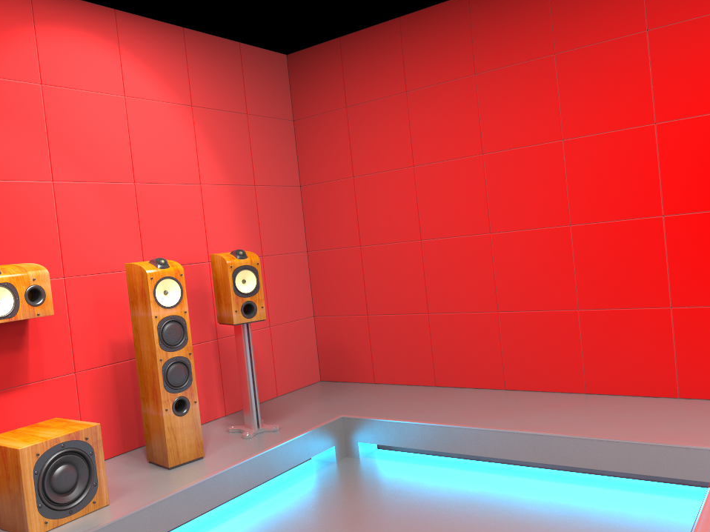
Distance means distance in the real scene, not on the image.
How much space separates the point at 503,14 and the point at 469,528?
9.58 feet

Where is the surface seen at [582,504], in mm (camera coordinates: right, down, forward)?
(1022, 1073, 2967)

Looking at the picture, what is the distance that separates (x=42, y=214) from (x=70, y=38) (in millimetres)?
979

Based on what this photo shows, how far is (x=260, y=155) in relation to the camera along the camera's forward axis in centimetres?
466

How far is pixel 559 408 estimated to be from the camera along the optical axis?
364cm

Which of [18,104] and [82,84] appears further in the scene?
[82,84]

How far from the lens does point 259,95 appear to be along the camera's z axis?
469cm

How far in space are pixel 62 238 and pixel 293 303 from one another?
185 centimetres

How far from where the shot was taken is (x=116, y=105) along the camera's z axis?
3.72m

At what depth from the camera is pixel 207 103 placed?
14.1 ft

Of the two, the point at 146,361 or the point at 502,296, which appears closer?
the point at 146,361

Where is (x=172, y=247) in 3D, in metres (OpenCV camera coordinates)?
(-1.11, -0.11, 3.98)

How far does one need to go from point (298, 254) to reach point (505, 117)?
71.4 inches

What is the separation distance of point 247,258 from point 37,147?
1218 millimetres

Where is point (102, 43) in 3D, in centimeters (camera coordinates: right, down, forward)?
(-141, -125, 367)

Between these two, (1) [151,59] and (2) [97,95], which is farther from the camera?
(1) [151,59]

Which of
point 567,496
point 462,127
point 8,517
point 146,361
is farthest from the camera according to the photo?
point 462,127

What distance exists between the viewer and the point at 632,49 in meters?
3.60

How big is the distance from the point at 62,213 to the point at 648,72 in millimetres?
3198

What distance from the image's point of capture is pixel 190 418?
3.33 meters

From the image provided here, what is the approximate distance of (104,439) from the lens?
3.52 metres

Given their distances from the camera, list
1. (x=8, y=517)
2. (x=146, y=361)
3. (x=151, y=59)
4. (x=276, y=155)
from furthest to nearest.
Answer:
(x=276, y=155), (x=151, y=59), (x=146, y=361), (x=8, y=517)

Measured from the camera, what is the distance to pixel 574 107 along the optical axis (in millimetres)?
3795
